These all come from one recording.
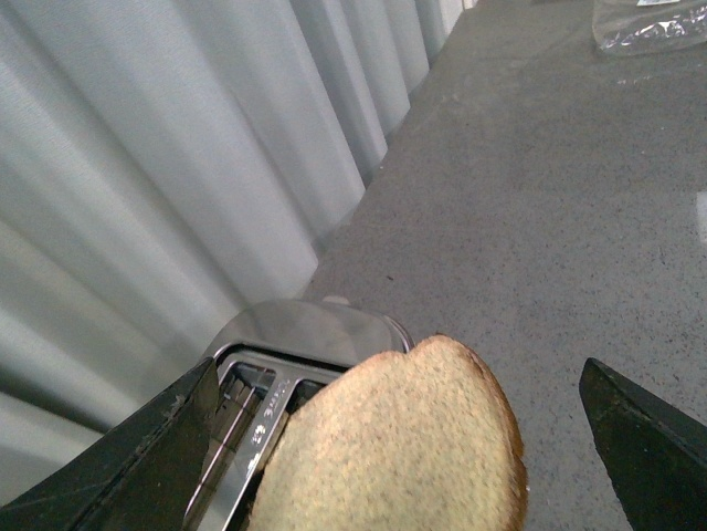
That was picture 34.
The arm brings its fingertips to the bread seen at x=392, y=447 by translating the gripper 7mm to the right, 75mm down and 38mm forward.
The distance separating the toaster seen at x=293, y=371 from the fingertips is 182mm.
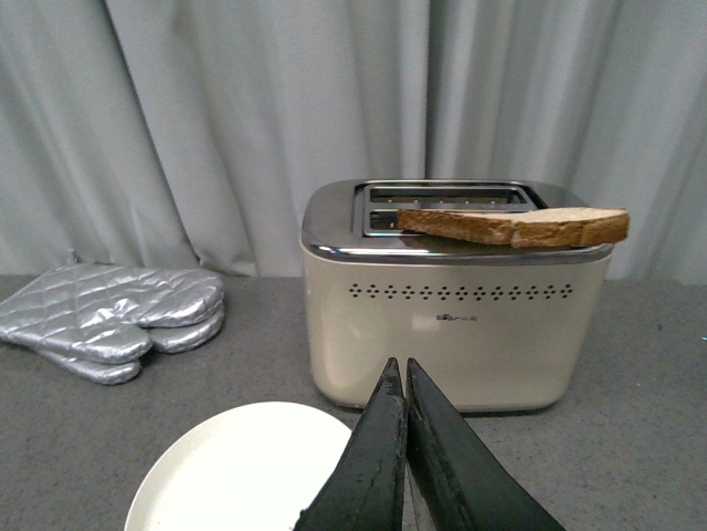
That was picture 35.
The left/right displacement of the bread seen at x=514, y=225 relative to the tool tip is 82mm to the right.
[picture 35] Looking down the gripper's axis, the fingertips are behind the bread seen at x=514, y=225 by 152mm.
